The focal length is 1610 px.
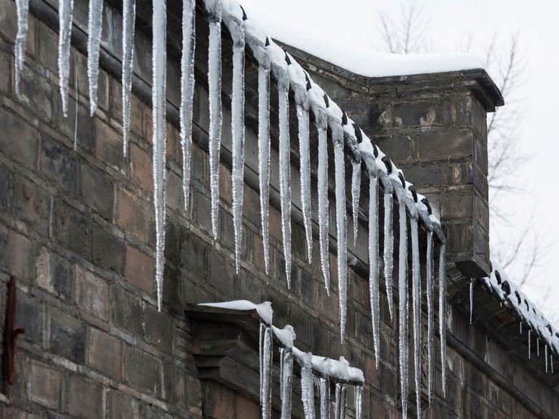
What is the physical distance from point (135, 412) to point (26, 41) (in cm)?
158

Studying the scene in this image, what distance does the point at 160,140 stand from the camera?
6211 mm

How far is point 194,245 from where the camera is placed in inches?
279

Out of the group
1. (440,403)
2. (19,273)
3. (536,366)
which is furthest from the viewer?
(536,366)

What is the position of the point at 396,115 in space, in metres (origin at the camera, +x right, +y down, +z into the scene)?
(0.81, -0.65, 11.16)

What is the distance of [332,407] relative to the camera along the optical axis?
8.53 m

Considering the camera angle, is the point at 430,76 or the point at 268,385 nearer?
the point at 268,385

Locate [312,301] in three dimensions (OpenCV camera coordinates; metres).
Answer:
(0.17, 0.49, 8.56)

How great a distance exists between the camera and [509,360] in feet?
42.0

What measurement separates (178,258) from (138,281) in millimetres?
416

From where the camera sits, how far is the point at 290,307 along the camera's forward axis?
8.20 meters

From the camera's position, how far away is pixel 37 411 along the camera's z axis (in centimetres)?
552

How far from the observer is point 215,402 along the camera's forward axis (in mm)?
7162

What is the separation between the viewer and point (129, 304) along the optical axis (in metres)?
6.41

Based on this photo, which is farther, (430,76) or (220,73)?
(430,76)

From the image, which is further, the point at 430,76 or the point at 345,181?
the point at 430,76

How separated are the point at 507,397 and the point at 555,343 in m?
1.05

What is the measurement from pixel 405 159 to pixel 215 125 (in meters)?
4.49

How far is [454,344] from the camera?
1120 cm

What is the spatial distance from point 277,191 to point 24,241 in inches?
109

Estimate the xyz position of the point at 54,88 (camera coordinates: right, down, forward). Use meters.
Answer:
(-0.83, -0.45, 5.91)

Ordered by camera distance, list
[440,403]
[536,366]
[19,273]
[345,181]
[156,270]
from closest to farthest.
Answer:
1. [19,273]
2. [156,270]
3. [345,181]
4. [440,403]
5. [536,366]

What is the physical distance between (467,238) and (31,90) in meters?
5.53
